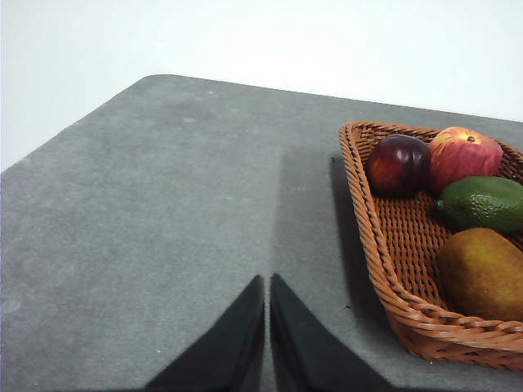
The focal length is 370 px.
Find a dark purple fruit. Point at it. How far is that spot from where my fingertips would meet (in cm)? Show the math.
Where the fingertips would meet: pixel (270, 285), depth ≈ 12.3 cm
Dark purple fruit: pixel (398, 166), depth ≈ 36.0 cm
Ahead = object depth − fingertip depth = 36.0 − 12.3 = 23.7 cm
Right of the fingertips ≈ 12.5 cm
Down from the fingertips ≈ -5.9 cm
Total distance = √(ahead² + right² + down²) = √(23.7² + 12.5² + (-5.9)²) = 27.4 cm
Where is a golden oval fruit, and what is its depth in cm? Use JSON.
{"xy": [481, 273], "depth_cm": 24.3}
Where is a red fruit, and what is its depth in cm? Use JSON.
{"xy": [463, 156], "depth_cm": 35.8}
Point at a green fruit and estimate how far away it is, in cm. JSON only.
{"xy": [481, 203], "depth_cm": 31.9}
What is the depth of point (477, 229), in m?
0.271
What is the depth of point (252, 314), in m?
0.095
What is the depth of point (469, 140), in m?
0.368
